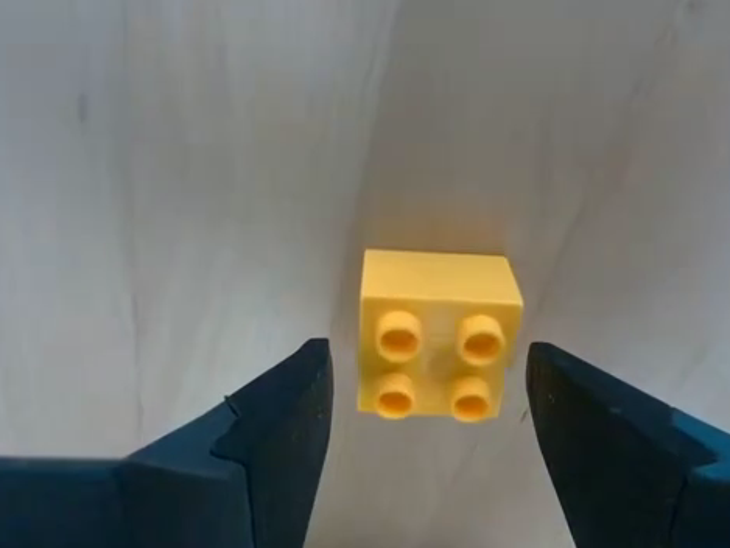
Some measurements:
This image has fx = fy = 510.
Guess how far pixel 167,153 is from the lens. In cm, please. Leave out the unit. 10.5
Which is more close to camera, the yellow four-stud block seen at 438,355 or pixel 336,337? yellow four-stud block seen at 438,355
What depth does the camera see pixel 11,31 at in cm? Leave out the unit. 9.5
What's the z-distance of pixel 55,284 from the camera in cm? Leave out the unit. 12.3
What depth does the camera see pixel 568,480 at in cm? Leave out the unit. 8.5
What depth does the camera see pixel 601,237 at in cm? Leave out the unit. 11.0
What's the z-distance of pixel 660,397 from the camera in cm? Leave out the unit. 13.4
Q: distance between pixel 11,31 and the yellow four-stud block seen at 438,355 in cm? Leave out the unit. 10.1
